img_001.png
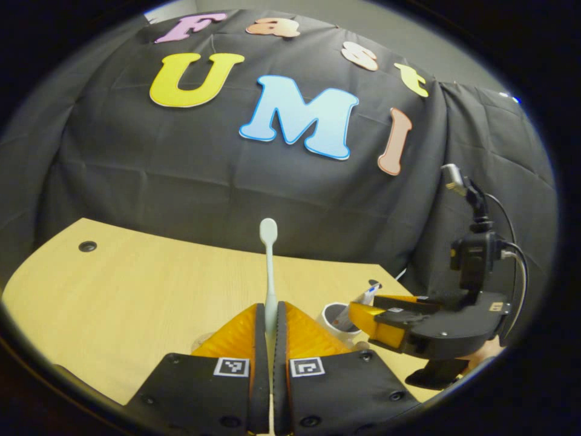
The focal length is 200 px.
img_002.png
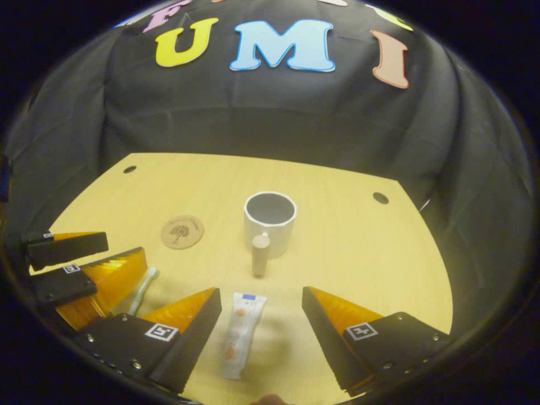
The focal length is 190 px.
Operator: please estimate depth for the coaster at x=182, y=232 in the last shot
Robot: 32.7 centimeters
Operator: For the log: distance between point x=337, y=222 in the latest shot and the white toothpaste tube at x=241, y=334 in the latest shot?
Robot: 31.6 centimeters
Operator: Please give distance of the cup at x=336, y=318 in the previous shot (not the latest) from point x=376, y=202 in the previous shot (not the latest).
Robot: 64.7 centimeters
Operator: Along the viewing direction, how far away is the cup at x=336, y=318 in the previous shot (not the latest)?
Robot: 28.7 centimeters
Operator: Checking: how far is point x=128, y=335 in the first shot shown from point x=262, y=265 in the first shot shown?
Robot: 45.2 centimeters
